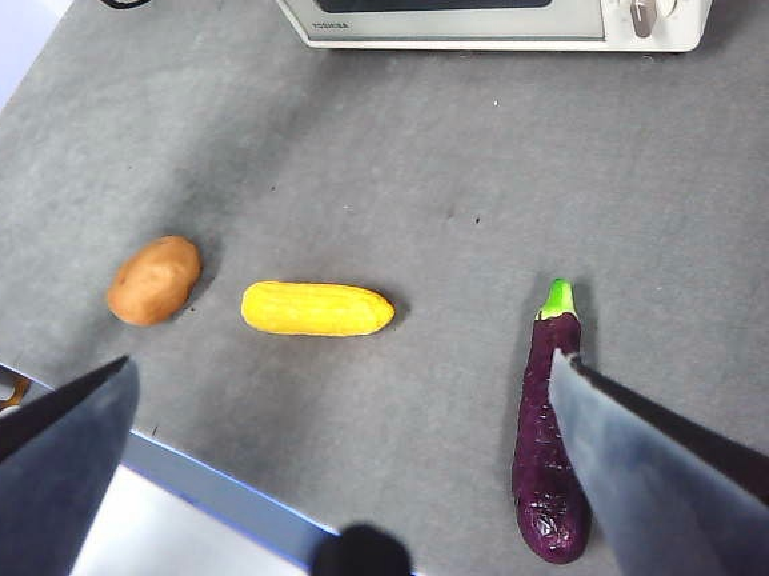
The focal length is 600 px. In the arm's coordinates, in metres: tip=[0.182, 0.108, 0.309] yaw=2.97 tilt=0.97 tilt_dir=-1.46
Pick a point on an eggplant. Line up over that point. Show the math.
Eggplant: at (553, 512)
Where the gripper would land: (524, 526)
Offset right in the image ≈ 0.017 m
Offset up in the image ≈ 0.006 m
Image right, in the arm's axes = (cos(yaw), sin(yaw)) = (cos(2.97), sin(2.97)) = (-0.985, 0.171)
Image up, in the arm's axes = (-sin(yaw), cos(yaw)) = (-0.171, -0.985)
Move = offset right × image right + offset up × image up = 0.017 × (-0.985, 0.171) + 0.006 × (-0.171, -0.985) = (-0.018, -0.003) m
Goal = tip + move = (0.182, 0.108) + (-0.018, -0.003) = (0.164, 0.105) m
Distance to move = √((-0.018)² + (-0.003)²) = 0.018 m
Lined up already (within 0.02 m)? 0.018 < 0.02, so yes
